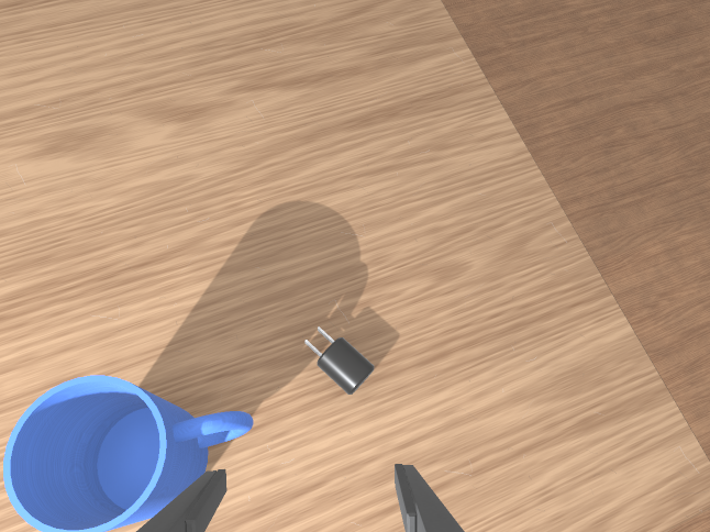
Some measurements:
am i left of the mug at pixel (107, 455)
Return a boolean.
false
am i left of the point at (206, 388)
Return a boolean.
false
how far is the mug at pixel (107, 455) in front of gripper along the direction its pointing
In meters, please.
0.202 meters
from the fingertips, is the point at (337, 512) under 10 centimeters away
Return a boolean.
false
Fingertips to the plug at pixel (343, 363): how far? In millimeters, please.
213 millimeters
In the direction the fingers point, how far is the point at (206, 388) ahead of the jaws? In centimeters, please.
22.6 centimeters
